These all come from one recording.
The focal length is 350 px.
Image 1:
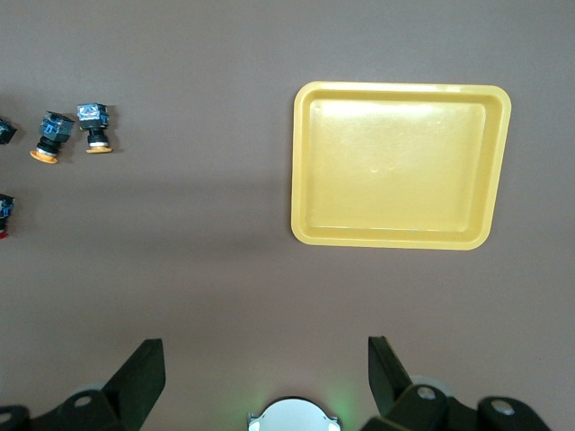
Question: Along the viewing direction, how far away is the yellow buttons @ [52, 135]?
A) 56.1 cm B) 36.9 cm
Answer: A) 56.1 cm

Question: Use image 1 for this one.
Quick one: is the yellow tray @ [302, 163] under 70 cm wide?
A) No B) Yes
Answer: B) Yes

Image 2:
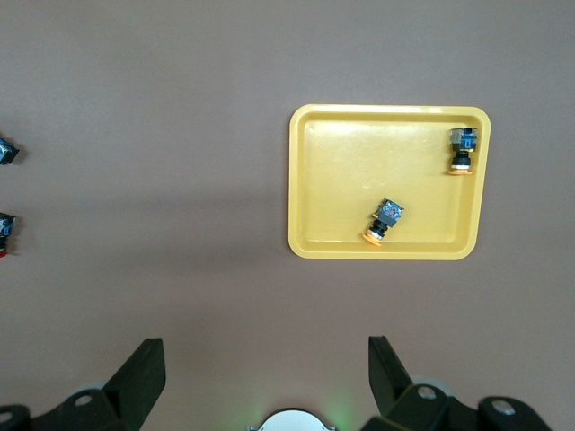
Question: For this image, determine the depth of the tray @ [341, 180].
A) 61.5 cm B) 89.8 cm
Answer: A) 61.5 cm

